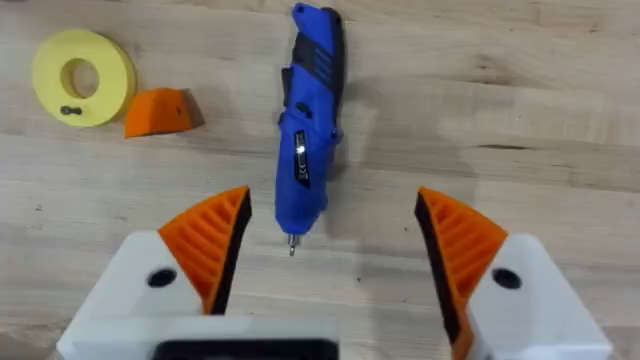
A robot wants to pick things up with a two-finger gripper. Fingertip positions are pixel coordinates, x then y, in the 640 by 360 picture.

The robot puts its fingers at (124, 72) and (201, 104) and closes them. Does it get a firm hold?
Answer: No

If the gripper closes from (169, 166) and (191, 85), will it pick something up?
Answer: No

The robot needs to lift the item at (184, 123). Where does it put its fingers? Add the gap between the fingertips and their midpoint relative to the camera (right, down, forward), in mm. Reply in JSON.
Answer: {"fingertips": [[145, 79], [159, 151]], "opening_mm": 59, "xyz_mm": [-141, -48, 300]}

